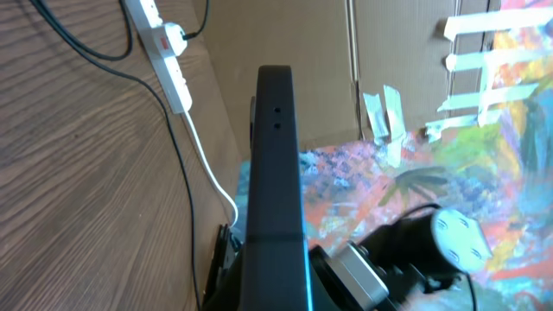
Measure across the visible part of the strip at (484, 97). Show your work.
Physical span ≈ 32.5 cm
Opposite edges: (441, 104), (533, 90)
Apparent span = sqrt((533 - 441)^2 + (104 - 90)^2) = 93 px
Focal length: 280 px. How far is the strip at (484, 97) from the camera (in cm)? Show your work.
Distance from the camera = focal length * physical span / apparent span = 280 * 32.5 / 93 = 97.8 cm
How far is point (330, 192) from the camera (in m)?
1.16
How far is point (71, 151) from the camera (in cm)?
27.5
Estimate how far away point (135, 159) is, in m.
0.38
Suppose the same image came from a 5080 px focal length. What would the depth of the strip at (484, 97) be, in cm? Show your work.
Distance from the camera = focal length * physical span / apparent span = 5080 * 32.5 / 93 = 1775.3 cm
